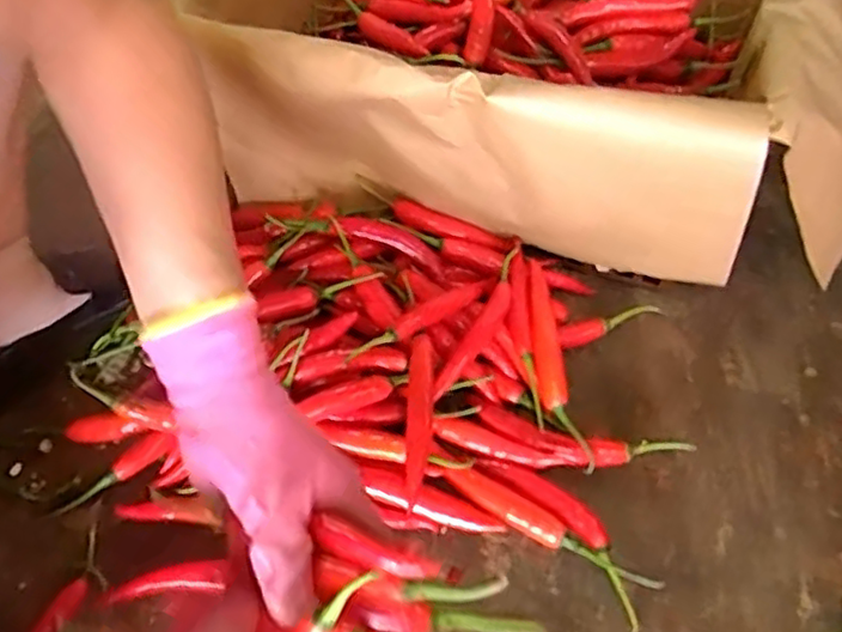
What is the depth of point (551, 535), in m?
0.48
